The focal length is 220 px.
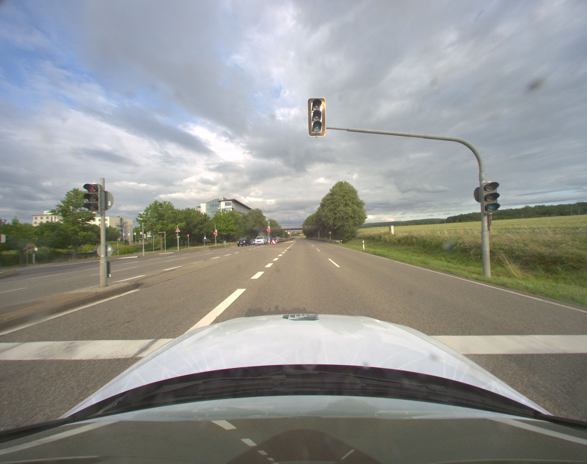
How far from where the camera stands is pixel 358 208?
146 ft

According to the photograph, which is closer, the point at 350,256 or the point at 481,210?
the point at 481,210

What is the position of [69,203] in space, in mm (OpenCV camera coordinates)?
(-40672, -4822, 39111)

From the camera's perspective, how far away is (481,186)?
839 centimetres

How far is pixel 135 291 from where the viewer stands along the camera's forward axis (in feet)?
21.6

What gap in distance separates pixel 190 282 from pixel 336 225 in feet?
138

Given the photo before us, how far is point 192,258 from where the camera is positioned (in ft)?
61.4

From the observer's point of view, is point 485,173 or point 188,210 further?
point 188,210

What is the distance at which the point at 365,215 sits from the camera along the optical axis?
149ft

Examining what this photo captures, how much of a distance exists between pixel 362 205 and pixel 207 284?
4298 cm

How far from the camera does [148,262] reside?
1737 cm

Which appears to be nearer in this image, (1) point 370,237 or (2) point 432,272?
(2) point 432,272

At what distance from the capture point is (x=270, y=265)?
11.7 meters

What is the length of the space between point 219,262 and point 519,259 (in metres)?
15.8

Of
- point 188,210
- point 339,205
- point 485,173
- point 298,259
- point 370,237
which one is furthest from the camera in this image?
point 188,210

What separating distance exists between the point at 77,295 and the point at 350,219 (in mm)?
42009

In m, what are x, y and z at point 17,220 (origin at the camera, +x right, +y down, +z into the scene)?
(-50.99, -1.78, 39.92)

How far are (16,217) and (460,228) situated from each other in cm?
7097

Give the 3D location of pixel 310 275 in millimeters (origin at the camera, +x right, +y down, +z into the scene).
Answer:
(478, 1711, 8442)

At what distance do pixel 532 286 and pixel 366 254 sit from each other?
36.5ft

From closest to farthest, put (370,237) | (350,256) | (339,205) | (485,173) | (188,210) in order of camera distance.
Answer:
(485,173)
(350,256)
(370,237)
(339,205)
(188,210)

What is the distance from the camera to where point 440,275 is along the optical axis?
8.25 metres

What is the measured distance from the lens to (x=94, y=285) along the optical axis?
26.3ft
